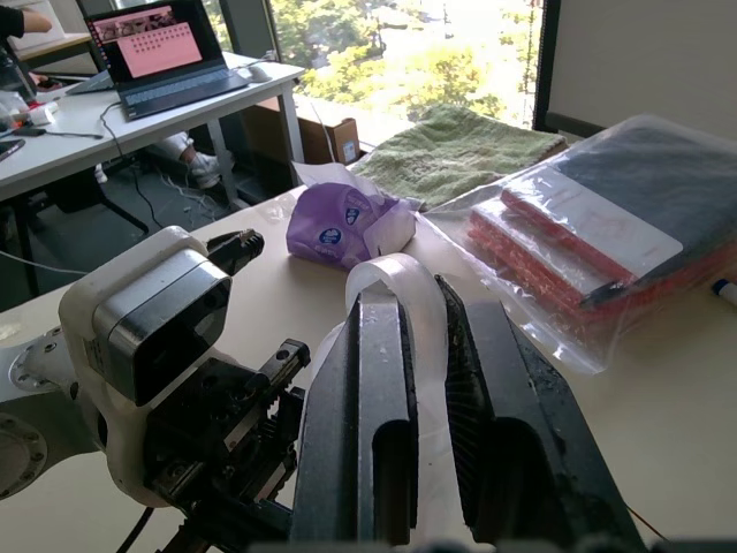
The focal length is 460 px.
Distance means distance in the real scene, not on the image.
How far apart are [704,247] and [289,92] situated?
47.96 inches

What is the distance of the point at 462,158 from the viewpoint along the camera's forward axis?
65.1 centimetres

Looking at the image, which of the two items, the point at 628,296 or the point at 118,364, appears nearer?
the point at 118,364

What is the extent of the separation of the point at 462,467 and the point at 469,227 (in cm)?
44.4

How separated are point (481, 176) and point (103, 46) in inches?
48.25

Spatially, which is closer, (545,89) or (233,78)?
(545,89)

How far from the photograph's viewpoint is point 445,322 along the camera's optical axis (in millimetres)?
92

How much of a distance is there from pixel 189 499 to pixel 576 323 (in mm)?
324

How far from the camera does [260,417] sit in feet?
0.593

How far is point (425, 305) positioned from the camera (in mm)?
91

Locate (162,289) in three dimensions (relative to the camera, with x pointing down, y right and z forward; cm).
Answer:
(0.4, -5.9, 13.3)

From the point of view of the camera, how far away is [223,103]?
4.019ft

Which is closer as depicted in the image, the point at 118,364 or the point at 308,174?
the point at 118,364

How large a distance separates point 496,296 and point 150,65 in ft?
4.297

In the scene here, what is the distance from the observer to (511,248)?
443mm

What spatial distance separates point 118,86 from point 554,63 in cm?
115.7

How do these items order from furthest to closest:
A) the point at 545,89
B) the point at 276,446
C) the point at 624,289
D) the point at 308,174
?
1. the point at 545,89
2. the point at 308,174
3. the point at 624,289
4. the point at 276,446

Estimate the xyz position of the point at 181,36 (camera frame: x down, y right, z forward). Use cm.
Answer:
(-70.3, -53.5, 132.4)

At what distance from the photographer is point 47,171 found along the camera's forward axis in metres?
1.010

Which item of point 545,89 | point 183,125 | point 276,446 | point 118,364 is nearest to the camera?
point 118,364

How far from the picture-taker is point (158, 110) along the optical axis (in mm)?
1183

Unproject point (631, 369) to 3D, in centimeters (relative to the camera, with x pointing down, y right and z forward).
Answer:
(7.4, 21.3, 35.9)

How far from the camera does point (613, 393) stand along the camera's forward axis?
345 millimetres
